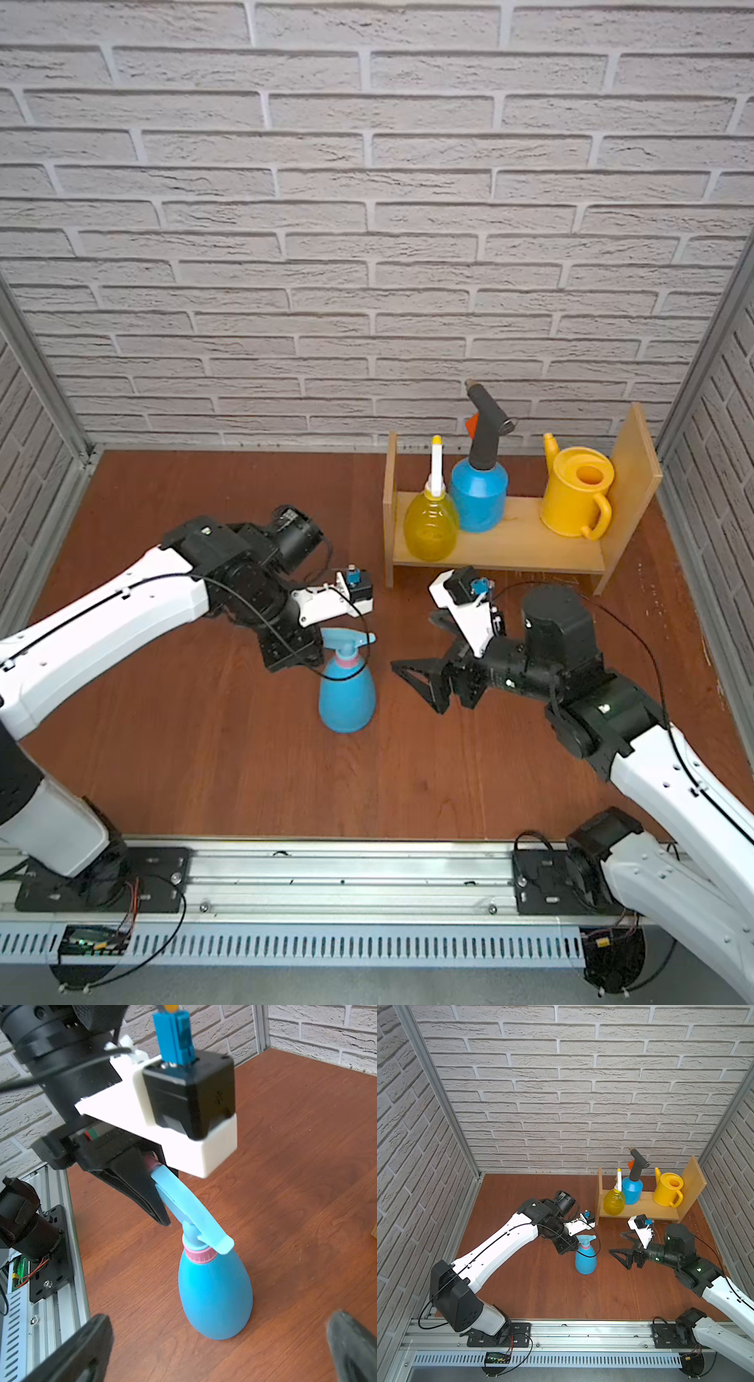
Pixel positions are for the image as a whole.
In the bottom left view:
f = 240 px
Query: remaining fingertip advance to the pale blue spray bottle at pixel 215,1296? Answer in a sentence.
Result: The pale blue spray bottle at pixel 215,1296 lies ahead of the gripper tips, along the gripper axis, by 4.1 inches.
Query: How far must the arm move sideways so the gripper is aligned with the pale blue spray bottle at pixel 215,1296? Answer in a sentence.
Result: The TCP must translate sideways to align with the pale blue spray bottle at pixel 215,1296, by 0.3 inches to the left.
